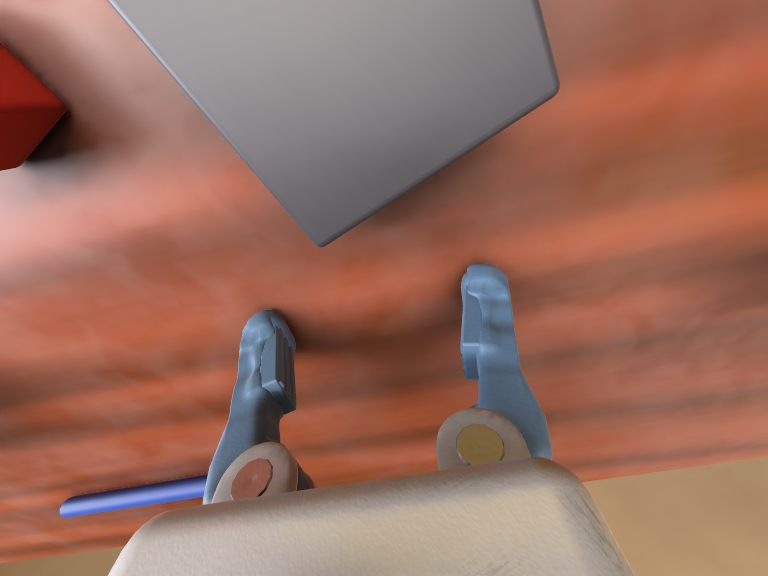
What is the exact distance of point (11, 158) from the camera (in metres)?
0.083

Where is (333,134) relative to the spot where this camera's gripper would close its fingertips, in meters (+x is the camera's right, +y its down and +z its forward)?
(-0.005, -0.039, -0.065)

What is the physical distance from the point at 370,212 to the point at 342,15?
33 millimetres

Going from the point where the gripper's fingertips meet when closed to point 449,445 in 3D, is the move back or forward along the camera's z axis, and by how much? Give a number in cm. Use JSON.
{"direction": "back", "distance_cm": 6.2}

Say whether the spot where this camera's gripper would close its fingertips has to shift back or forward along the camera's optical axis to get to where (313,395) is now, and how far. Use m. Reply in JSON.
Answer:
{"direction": "forward", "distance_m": 0.031}

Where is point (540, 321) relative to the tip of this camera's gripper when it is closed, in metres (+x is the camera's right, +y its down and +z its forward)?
(0.075, 0.007, 0.008)

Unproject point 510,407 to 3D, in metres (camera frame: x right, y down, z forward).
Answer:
(0.029, 0.027, 0.066)

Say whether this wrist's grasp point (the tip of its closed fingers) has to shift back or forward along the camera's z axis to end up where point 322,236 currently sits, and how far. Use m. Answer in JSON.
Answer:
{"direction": "back", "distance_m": 0.054}

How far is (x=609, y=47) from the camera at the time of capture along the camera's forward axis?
79 mm

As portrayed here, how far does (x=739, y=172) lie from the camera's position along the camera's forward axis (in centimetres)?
9.8

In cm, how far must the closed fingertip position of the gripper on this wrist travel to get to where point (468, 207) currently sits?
5.4

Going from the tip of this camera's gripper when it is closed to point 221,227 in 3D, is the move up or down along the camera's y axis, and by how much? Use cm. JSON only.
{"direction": "up", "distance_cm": 3.0}

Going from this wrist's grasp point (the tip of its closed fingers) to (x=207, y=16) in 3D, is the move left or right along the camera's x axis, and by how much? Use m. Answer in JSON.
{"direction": "left", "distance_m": 0.024}

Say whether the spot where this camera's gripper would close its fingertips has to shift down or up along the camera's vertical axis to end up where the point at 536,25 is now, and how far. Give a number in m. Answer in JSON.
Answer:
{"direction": "up", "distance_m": 0.053}

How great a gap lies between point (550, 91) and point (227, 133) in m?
0.062

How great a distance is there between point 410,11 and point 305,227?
4.3 cm

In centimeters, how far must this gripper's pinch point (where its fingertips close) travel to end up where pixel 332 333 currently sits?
2.4

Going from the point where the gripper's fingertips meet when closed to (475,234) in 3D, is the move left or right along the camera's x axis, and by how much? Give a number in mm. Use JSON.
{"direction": "right", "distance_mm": 38}

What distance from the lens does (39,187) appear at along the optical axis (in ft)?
0.308

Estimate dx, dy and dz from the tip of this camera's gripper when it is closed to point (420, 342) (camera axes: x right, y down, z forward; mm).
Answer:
(21, 17, 13)
